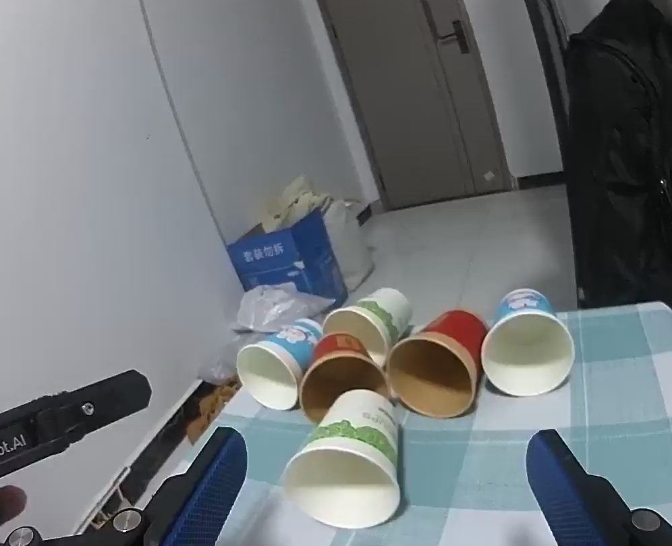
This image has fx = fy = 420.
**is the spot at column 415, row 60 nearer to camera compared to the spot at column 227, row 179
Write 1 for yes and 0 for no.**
0

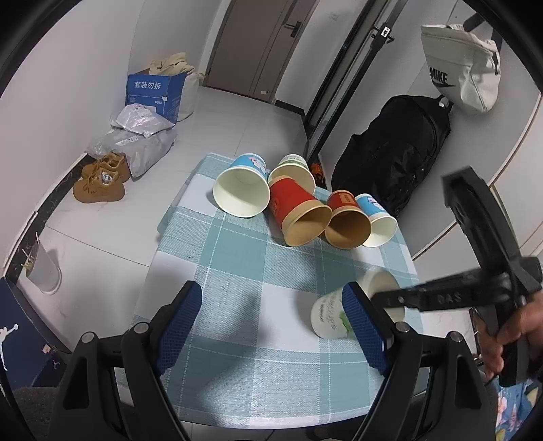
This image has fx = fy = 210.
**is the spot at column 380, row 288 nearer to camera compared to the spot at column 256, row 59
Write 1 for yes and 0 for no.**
1

